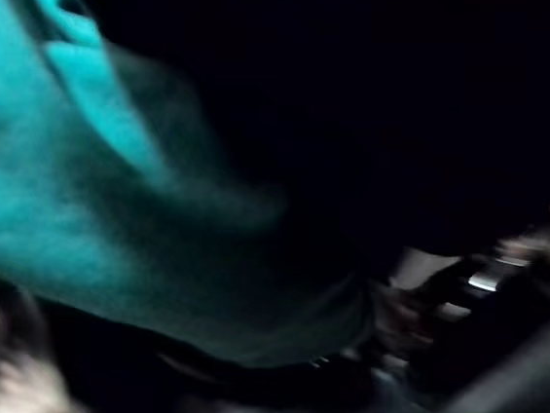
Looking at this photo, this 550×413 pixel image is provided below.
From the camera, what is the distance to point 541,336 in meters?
0.073

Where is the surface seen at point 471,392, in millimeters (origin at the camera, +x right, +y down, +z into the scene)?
(63, 60, 91)

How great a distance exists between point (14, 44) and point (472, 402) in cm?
15.0

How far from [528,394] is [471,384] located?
0.057 ft

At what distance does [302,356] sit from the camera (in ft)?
0.328

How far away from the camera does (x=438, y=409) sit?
0.378 feet

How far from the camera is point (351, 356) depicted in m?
0.132

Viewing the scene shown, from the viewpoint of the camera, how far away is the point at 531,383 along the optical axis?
2.97 inches

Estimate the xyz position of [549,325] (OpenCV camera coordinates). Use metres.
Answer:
(0.072, 0.031, 0.074)

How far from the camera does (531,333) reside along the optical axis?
0.289 ft

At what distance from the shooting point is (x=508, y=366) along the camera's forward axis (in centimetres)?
8.0

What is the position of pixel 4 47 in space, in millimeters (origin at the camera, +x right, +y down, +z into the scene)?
(-52, -30, 62)

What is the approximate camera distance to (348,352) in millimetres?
123

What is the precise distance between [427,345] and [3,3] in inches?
5.77

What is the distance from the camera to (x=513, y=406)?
0.080 meters
